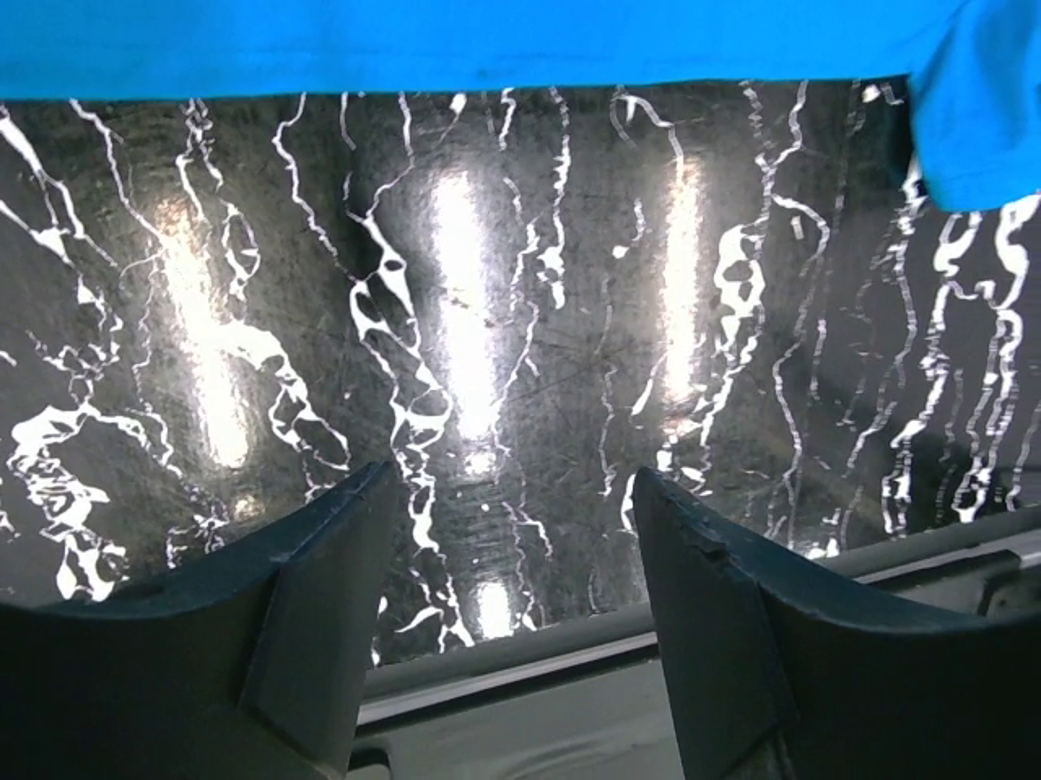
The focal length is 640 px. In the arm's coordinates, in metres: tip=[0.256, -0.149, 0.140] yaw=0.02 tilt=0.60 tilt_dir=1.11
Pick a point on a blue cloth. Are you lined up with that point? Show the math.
Blue cloth: at (970, 52)
Going straight down, the gripper lands at: (424, 341)
Offset right in the image: about 0.244 m
Offset up in the image: about 0.121 m
Image right, in the arm's axes = (cos(yaw), sin(yaw)) = (cos(0.02), sin(0.02)) = (1.000, 0.020)
Image up, in the arm's axes = (-sin(yaw), cos(yaw)) = (-0.020, 1.000)
Move = offset right * image right + offset up * image up = 0.244 * (1.000, 0.020) + 0.121 * (-0.020, 1.000) = (0.242, 0.126) m
Target = tip + move = (0.256, -0.149) + (0.242, 0.126) = (0.498, -0.023) m
Distance to move = sqrt(0.242^2 + 0.126^2) = 0.273 m
Lined up (within 0.02 m)? 0.273 >= 0.02, so no
